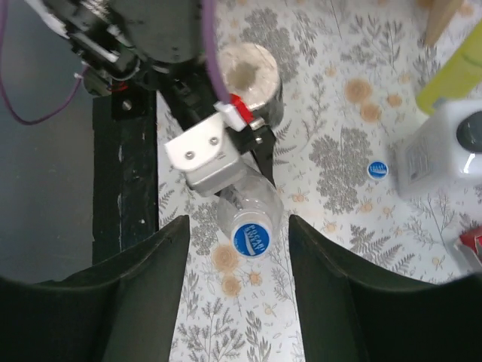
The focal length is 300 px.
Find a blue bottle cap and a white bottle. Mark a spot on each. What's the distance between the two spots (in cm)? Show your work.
Blue bottle cap: pixel (377, 170), depth ≈ 41.1 cm
White bottle: pixel (440, 156), depth ≈ 28.0 cm
Offset across the image ≈ 0.7 cm
Depth offset = 41.1 - 28.0 = 13.1 cm
Total distance = √(offset across the image² + depth offset²) = √(0.7² + 13.1²) = 13.1 cm
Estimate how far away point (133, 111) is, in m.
0.531
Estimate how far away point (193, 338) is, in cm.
44.0
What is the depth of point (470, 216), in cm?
39.0
